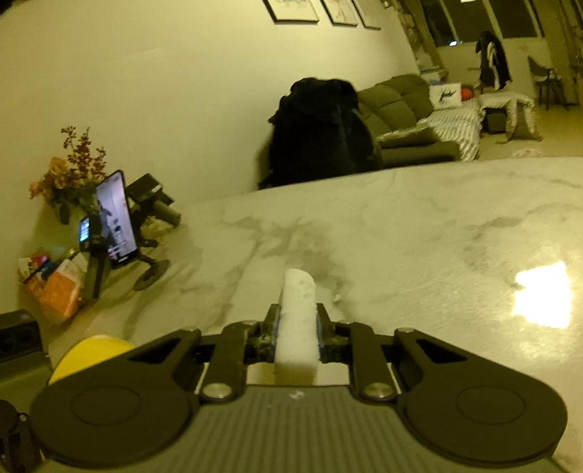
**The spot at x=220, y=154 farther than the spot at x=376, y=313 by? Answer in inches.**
33.6

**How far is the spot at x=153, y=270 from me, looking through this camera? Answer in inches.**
16.5

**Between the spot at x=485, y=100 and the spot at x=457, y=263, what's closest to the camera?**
spot at x=457, y=263

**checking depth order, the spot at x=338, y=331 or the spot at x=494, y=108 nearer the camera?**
spot at x=338, y=331

